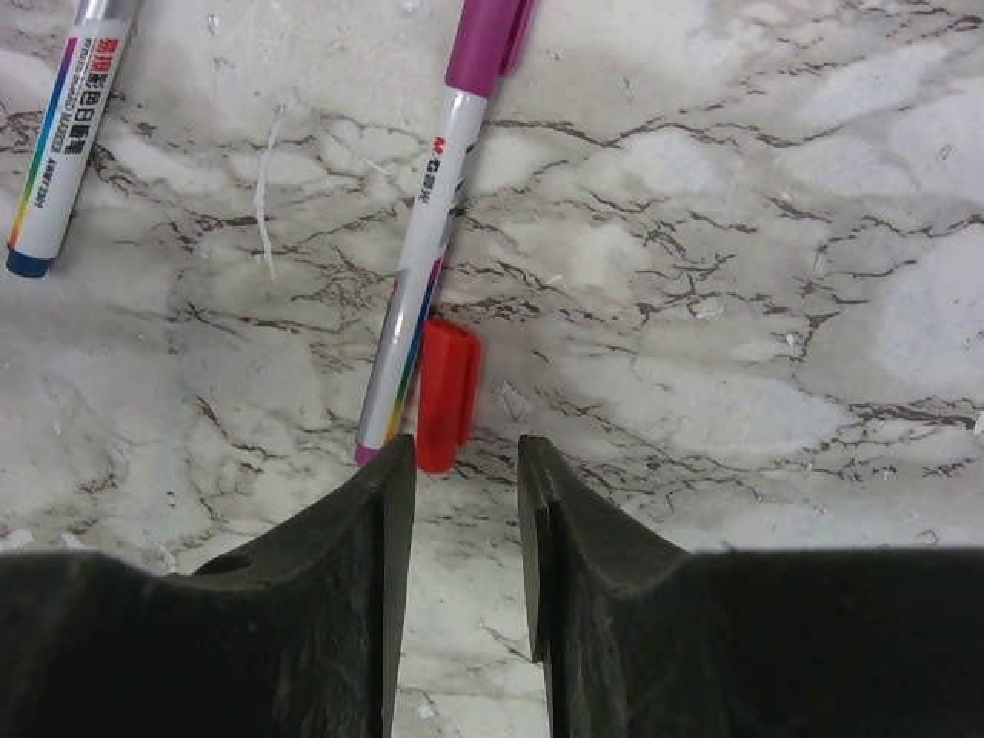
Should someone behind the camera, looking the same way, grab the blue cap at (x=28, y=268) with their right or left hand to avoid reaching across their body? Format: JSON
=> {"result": "left"}
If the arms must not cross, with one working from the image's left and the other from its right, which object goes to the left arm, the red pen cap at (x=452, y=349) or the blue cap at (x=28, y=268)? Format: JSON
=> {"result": "the blue cap"}
